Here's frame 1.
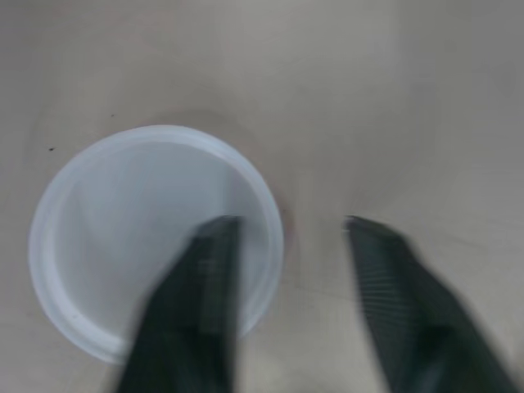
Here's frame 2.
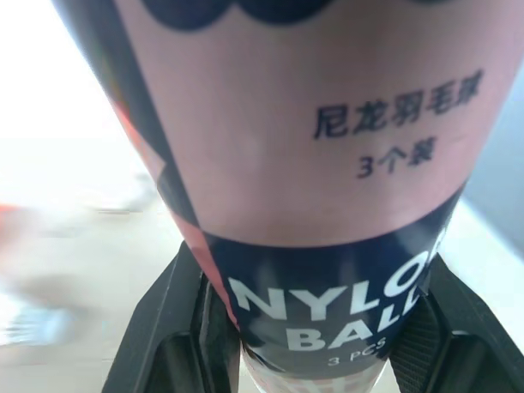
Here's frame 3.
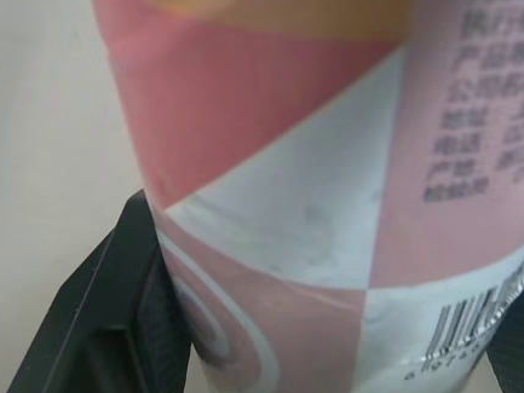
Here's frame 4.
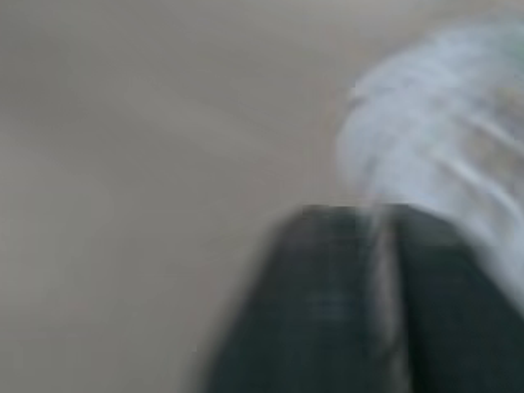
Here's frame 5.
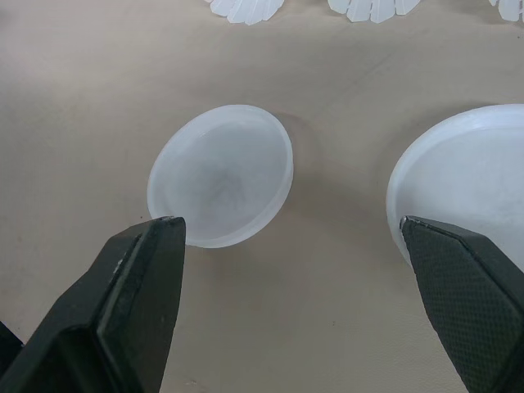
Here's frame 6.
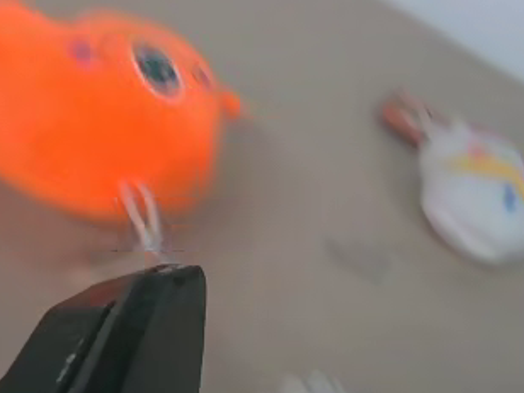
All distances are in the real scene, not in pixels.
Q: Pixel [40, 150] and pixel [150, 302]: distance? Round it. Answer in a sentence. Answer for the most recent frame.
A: Pixel [40, 150] and pixel [150, 302] are 14 cm apart.
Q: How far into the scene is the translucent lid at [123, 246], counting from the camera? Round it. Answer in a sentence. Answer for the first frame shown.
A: The distance between the camera and the translucent lid at [123, 246] comes out to 10 cm.
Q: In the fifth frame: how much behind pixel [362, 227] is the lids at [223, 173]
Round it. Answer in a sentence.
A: With pixel [362, 227] set to zero depth, the lids at [223, 173] sit at 3 cm.
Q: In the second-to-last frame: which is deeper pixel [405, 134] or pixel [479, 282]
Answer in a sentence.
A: Seen from the camera, of pixel [405, 134] and pixel [479, 282] the further one is pixel [405, 134].
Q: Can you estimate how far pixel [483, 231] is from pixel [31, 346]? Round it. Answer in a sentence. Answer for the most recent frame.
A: The estimated distance from pixel [483, 231] to pixel [31, 346] is 23 cm.
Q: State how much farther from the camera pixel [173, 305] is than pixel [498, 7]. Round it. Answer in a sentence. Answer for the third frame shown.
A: Along the depth axis, pixel [173, 305] lies beyond pixel [498, 7] by 3 cm.
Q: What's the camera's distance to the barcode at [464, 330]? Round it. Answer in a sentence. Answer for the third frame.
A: From where the picture was taken, the barcode at [464, 330] is about 6 cm away.
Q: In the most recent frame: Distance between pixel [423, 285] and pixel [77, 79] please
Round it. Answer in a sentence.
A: The segment joining pixel [423, 285] and pixel [77, 79] has a length of 15 cm.
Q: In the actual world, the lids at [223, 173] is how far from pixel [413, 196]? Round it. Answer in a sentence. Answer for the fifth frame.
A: Measured point to point, the lids at [223, 173] and pixel [413, 196] are 7 cm apart.
